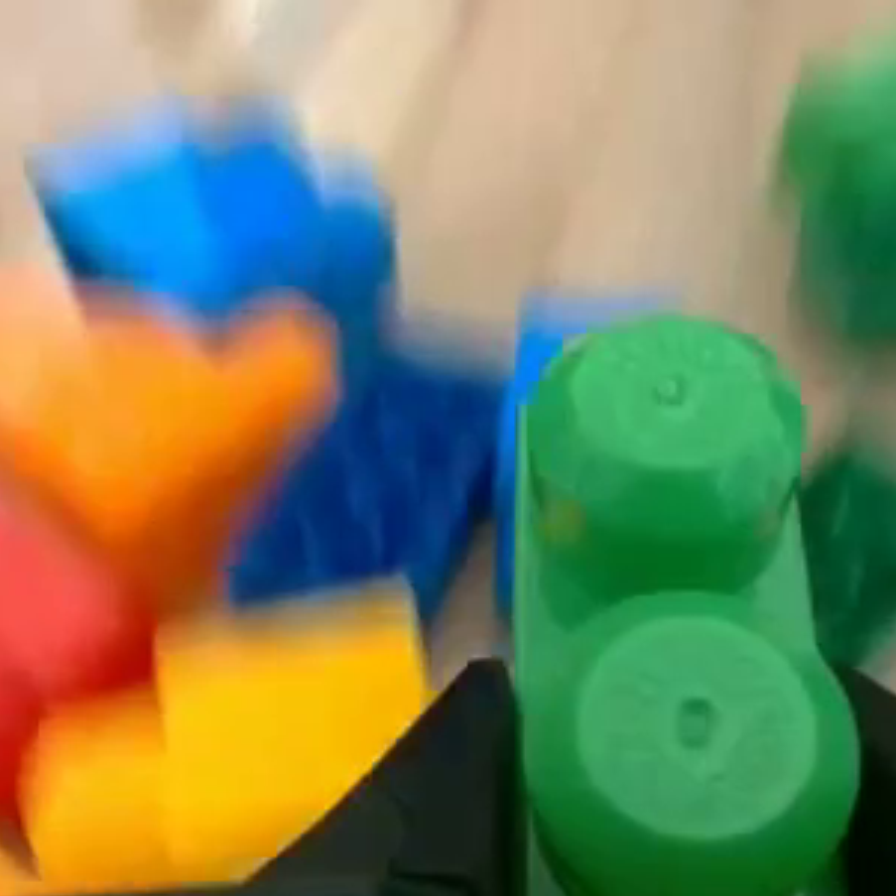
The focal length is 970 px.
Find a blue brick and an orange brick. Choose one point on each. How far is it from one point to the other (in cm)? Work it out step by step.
Blue brick: at (373, 510), depth ≈ 16.8 cm
Orange brick: at (141, 427), depth ≈ 15.9 cm
Offset in the image plane ≈ 3.9 cm
Depth offset = 16.8 - 15.9 = 0.9 cm
Total distance = √(offset in the image plane² + depth offset²) = √(3.9² + 0.9²) = 4.0 cm
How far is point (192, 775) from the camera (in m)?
0.128
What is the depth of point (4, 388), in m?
0.163
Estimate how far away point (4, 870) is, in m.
0.128
